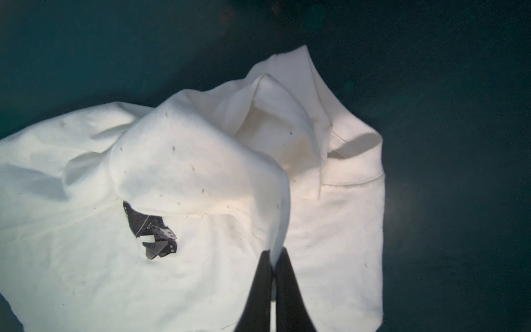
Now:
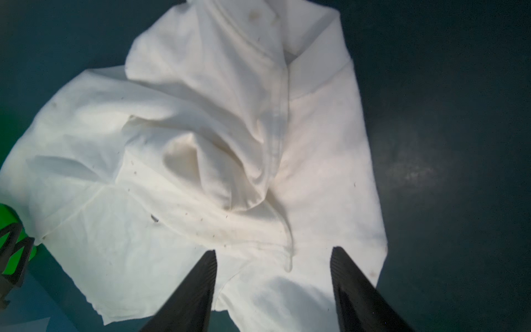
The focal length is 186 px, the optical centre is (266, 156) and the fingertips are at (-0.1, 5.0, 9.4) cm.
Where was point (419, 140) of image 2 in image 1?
[421, 235]
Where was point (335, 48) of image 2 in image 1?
[375, 162]
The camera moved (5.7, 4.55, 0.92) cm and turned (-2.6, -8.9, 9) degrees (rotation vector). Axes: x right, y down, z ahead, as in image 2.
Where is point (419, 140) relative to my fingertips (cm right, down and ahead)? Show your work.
Match in image 1: (421, 235)
Lens distortion: small, but non-square pixels can throw off triangulation
Depth: about 12.0 cm
Right of the camera = (x - centre x) * depth / focal length = (419 - 266) * 12.0 / 186 = 9.9 cm
Down from the camera = (y - centre y) * depth / focal length = (140 - 156) * 12.0 / 186 = -1.0 cm
Offset = (right, down, depth) - fingertips = (9.9, -1.0, 12.0) - (-0.1, 5.0, 9.4) = (10.0, -6.0, 2.6) cm
Between the fingers? no
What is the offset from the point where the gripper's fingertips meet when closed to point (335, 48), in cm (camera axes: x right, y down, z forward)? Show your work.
Match in image 1: (375, 162)
Lens distortion: small, but non-square pixels can throw off triangulation
Depth: about 11.8 cm
Right of the camera: about 4.4 cm
Down from the camera: about -6.4 cm
Offset = (right, down, depth) - fingertips = (4.4, -6.4, 11.8) - (-0.1, 5.0, 9.4) = (4.5, -11.4, 2.4) cm
Between the fingers? no
